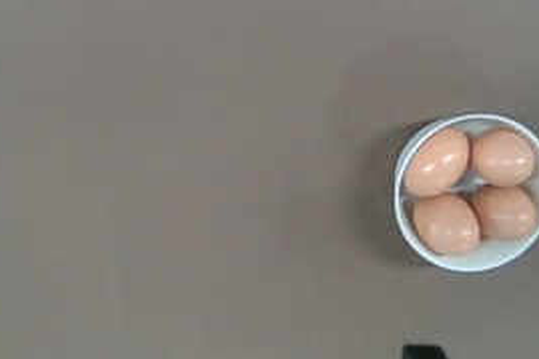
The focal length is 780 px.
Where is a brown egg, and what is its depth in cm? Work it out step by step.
Location: (447, 225)
Edge pixels: (438, 195), (453, 255)
Apparent size = √((453 - 438)² + (255 - 195)²) = 62 px
Physical size ≈ 4.4 cm
Depth = focal length × physical size / apparent size = 780 × 4.4 / 62 = 55.4 cm
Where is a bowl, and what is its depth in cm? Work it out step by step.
Location: (495, 253)
Edge pixels: (474, 115), (474, 271)
Apparent size = 271 - 115 = 156 px
Physical size ≈ 11.6 cm
Depth = focal length × physical size / apparent size = 780 × 11.6 / 156 = 58.0 cm
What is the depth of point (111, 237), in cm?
60.0
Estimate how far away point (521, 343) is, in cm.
63.4
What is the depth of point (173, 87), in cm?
58.3
